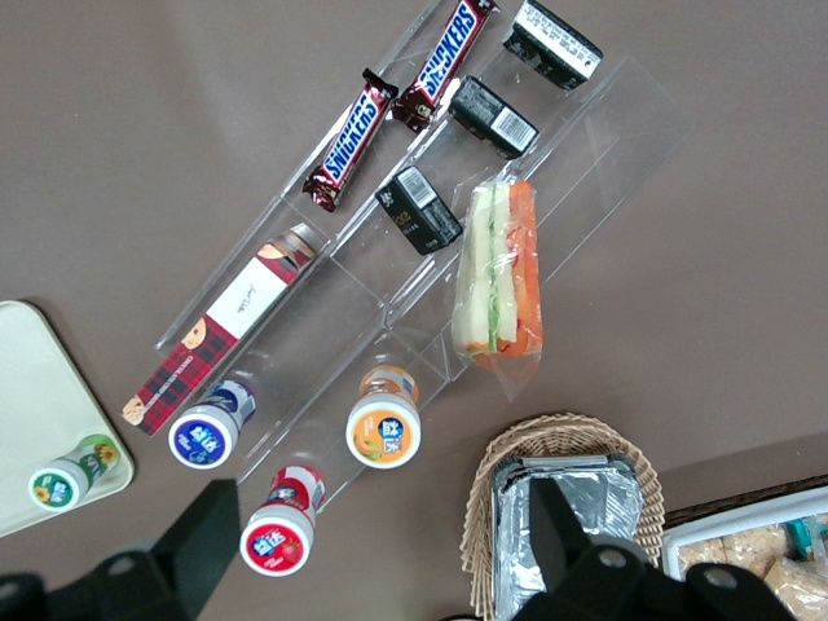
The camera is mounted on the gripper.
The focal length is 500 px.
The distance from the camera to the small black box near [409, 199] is 409 millimeters.
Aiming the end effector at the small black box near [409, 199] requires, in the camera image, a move up.
